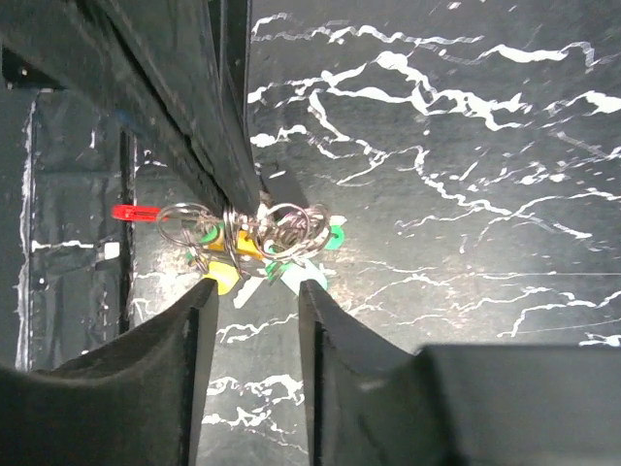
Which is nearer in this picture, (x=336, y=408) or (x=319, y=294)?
(x=336, y=408)

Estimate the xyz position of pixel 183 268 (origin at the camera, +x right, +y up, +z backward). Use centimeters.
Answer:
(-8.8, -2.4, -28.5)

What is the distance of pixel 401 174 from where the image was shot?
1.003 feet

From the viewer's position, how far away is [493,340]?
306mm

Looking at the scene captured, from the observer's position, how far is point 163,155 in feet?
0.336

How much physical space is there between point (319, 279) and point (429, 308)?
8.0 centimetres

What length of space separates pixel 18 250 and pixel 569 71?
1.361 ft

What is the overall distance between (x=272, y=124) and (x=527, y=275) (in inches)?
8.32

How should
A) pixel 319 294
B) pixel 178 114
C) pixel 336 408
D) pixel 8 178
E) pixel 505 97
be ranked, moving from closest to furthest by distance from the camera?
pixel 336 408, pixel 178 114, pixel 319 294, pixel 8 178, pixel 505 97

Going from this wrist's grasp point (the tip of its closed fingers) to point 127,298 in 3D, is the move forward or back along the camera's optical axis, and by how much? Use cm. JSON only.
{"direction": "forward", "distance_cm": 13.4}

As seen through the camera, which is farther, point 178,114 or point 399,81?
point 399,81

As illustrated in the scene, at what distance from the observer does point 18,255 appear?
27.2 cm

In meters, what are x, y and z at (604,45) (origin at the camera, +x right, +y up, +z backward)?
(0.217, 0.139, -0.328)

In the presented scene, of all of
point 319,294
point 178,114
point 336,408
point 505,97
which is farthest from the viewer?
point 505,97

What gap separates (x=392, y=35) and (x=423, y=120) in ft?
0.219

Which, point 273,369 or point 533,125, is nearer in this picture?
point 273,369

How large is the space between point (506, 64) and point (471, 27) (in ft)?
0.124

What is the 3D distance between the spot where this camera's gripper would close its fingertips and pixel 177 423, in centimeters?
6.4

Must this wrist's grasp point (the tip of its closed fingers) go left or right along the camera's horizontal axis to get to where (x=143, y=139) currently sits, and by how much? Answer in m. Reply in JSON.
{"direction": "left", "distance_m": 0.020}

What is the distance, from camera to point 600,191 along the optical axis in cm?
32.1

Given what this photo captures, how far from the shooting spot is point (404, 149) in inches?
12.08

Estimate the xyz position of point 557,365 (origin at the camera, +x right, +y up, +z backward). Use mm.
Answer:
(20, -11, -35)

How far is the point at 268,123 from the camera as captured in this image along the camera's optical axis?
297 millimetres

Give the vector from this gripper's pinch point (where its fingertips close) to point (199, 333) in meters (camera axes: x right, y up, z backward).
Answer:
(-0.011, -0.009, 0.034)

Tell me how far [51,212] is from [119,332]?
9.6cm

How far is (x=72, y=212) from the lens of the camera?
11.03 inches

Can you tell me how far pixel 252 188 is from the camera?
12.3 cm
